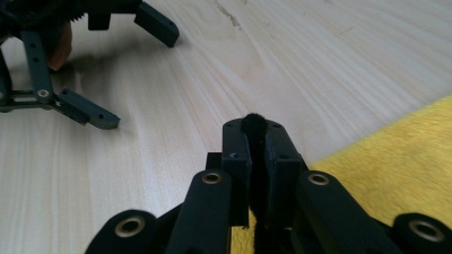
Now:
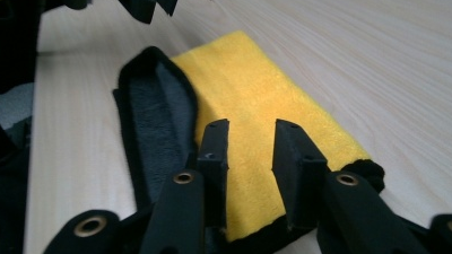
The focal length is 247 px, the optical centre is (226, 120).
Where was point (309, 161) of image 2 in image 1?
on the gripper
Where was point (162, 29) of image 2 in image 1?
[156, 87]
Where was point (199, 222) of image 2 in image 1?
on the gripper
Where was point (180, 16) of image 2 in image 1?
[186, 58]
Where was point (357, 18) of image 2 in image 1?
out of view
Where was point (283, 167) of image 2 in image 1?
on the gripper
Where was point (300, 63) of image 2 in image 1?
hidden
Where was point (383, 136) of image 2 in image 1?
out of view
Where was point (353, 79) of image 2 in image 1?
out of view
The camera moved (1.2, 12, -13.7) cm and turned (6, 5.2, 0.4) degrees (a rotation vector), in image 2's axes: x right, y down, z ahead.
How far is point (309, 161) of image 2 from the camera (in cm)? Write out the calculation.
Same point in image 1: it moves with the camera, so can't triangulate
Depth by eye ≈ 7.1 cm
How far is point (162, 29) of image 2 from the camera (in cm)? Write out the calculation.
Same point in image 1: (156, 87)
Lens distortion: small
Without the rotation = (156, 87) rotated by (-6, -5.2, -0.4) degrees = (132, 113)
Disparity in y = 113 - 29 = 84 px
Pixels from centre = 113 - 120 = -7 px
Depth = (focal length * move down - pixels from centre * move ahead) / disparity = (247 * 12 - (-7) * (-13.7)) / 84 = (2964 - 95.9) / 84 = 2868.1 / 84 = 34.1 cm
